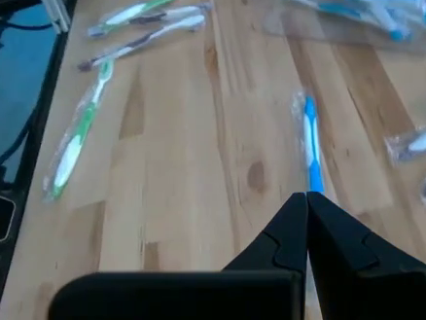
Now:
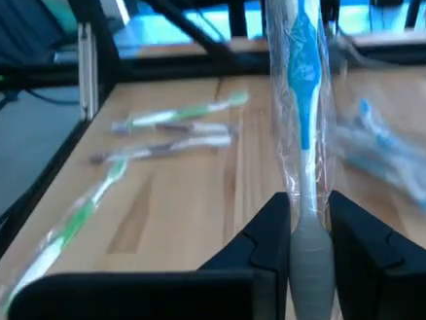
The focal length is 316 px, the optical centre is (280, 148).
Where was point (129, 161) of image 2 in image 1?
[115, 60]
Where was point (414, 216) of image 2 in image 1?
[389, 49]
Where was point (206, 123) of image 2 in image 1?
[177, 6]
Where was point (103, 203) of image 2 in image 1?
[103, 101]
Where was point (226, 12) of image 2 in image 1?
out of view
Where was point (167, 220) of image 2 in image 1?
[162, 102]
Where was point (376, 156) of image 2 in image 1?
out of view
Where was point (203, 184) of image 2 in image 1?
[187, 64]
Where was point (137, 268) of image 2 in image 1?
[147, 144]
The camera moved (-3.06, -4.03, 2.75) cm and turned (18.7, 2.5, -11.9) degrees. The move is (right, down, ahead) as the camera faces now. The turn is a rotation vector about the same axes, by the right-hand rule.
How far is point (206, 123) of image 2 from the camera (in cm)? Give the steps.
In image 1: (177, 6)
Lens distortion: small
With the camera's turn undone = (177, 6) rotated by (-18.7, -2.5, 11.9) degrees = (191, 98)
Disparity in y = 98 - 123 = -25 px
Pixels from centre = 98 - 148 = -50 px
Depth = (focal length · move down - pixels from centre · move ahead) / disparity = (316 · (-4.03) - (-50) · 2.75) / (-25) = (-1273.48 - (-137.5)) / (-25) = -1135.98 / (-25) = 45.4 cm
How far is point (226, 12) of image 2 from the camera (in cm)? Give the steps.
In image 1: out of view, so can't triangulate
Estimated depth ≈ 90.5 cm
